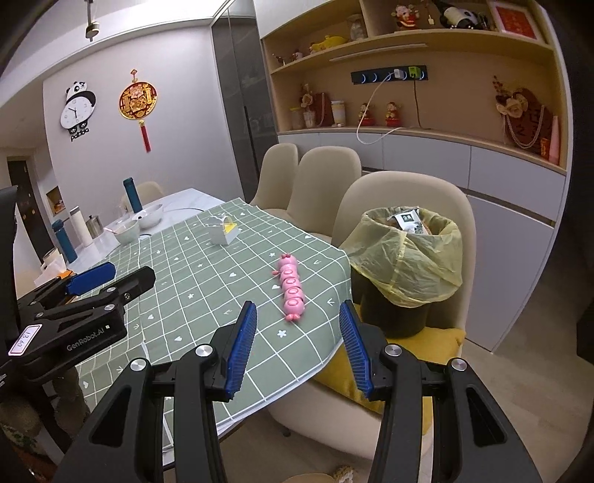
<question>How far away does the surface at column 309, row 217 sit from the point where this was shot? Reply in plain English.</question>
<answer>The surface at column 309, row 217 sits about 122.5 centimetres away.</answer>
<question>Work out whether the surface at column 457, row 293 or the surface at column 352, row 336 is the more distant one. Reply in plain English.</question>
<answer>The surface at column 457, row 293 lies farther out.</answer>
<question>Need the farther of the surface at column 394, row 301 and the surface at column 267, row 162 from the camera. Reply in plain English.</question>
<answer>The more distant is the surface at column 267, row 162.</answer>
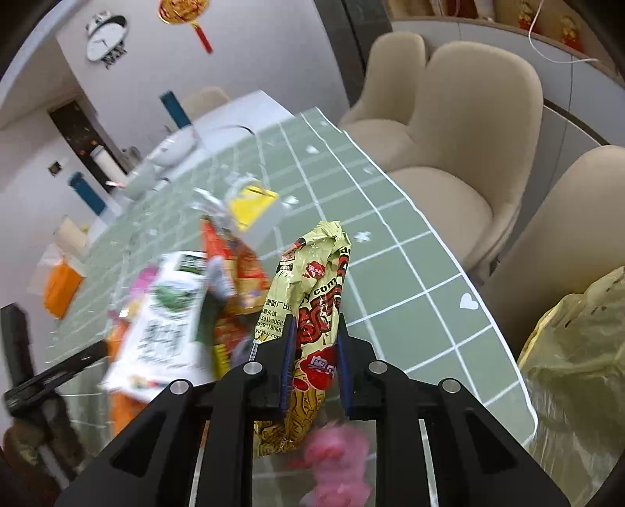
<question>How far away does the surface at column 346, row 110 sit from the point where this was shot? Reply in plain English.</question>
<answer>The surface at column 346, row 110 sits about 173.1 centimetres away.</answer>
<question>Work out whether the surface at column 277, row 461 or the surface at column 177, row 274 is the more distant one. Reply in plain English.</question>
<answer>The surface at column 177, row 274 lies farther out.</answer>
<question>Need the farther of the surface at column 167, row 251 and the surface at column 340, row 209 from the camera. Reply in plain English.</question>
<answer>The more distant is the surface at column 167, row 251.</answer>
